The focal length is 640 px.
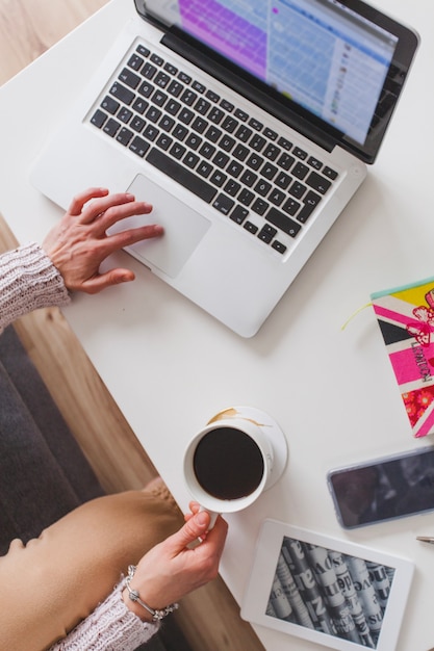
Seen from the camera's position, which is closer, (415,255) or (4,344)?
(415,255)

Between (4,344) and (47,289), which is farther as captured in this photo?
(4,344)

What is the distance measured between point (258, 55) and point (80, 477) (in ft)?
2.80

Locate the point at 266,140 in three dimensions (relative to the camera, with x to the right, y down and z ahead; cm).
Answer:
(6, -22, 77)

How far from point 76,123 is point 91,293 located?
0.21m

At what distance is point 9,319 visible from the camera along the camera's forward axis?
847 millimetres

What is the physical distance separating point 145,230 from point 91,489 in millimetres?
653

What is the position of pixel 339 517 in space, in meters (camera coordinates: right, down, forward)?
(0.15, 0.23, 0.77)

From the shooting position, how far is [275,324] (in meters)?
0.79

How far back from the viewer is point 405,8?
0.79m

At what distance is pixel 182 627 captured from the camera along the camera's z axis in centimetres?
126

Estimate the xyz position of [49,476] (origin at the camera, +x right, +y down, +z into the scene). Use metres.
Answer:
(-0.28, 0.25, 1.06)

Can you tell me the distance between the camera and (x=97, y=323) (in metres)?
0.81

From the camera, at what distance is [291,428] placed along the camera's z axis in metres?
0.78

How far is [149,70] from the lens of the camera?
0.79 metres

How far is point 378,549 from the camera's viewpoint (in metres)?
0.77

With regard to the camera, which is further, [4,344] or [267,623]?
[4,344]

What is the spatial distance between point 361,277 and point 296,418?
19cm

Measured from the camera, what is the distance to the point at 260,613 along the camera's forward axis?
0.78 m

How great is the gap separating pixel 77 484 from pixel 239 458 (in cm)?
60

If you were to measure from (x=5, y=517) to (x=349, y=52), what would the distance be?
84cm
